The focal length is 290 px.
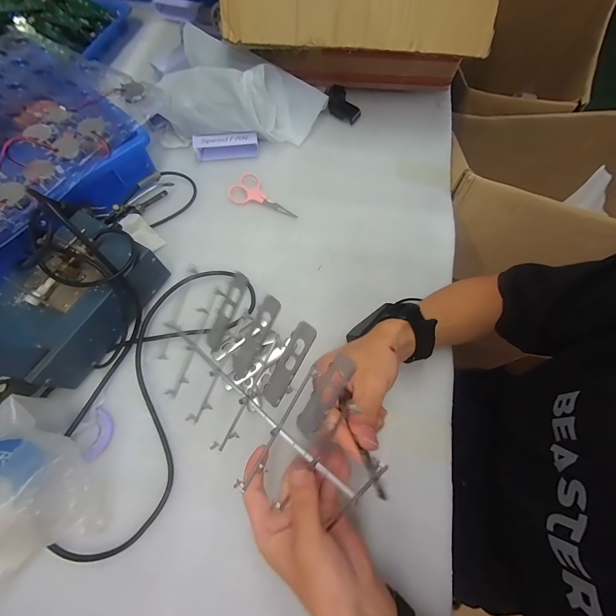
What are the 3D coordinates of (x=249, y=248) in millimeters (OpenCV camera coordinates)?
(-84, -87, 424)

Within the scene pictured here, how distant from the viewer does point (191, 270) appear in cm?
40.9

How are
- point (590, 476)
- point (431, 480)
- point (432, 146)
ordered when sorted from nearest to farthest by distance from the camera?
point (590, 476) < point (431, 480) < point (432, 146)

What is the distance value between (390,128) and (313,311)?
0.373 m

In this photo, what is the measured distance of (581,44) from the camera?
78.9 centimetres

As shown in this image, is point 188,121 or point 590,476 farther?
point 188,121

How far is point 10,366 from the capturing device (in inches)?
10.71

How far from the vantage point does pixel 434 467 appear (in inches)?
13.16

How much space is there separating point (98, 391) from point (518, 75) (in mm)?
1313

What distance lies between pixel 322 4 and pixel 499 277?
0.424 meters

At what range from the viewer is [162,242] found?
0.426 m

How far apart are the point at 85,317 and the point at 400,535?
0.408m

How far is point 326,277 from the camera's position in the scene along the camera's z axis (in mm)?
416

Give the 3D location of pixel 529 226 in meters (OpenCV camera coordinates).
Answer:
(0.339, -0.125, 0.446)

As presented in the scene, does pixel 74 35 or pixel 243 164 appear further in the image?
pixel 74 35

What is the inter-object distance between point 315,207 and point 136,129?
0.868 feet

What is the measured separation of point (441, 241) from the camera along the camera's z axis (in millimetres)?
434

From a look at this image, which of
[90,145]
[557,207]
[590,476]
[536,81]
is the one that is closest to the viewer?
[590,476]

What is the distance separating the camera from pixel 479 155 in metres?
0.676

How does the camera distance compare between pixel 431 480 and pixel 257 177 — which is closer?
pixel 431 480

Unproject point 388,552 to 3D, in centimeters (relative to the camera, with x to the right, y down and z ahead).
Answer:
(8.3, 25.2, 30.1)

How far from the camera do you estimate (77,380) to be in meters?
0.343

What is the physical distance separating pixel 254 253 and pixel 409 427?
305 millimetres
